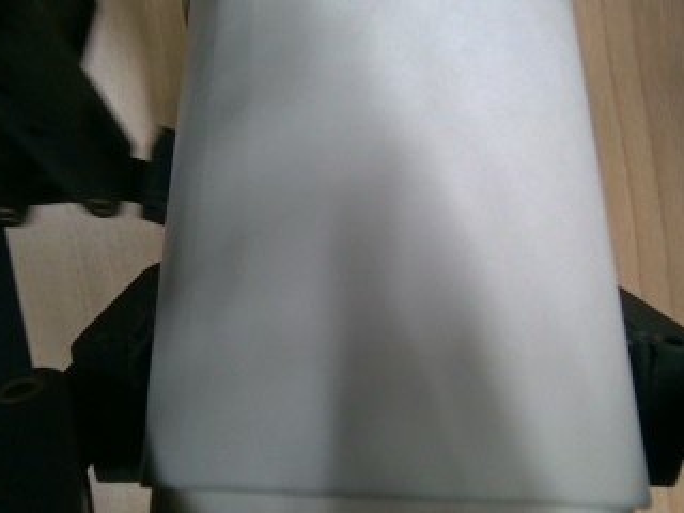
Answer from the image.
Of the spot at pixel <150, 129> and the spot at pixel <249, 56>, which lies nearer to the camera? The spot at pixel <249, 56> is nearer the lens.
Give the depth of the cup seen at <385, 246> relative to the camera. Roughly 5.8 centimetres.
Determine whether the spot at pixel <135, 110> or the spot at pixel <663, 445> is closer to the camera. The nearer one is the spot at pixel <663, 445>.
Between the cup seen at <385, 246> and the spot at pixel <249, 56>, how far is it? Estimated: 3.4 centimetres.
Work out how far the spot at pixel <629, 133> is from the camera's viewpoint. 17.1 centimetres from the camera.
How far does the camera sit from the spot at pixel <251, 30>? That's 6.6 centimetres.
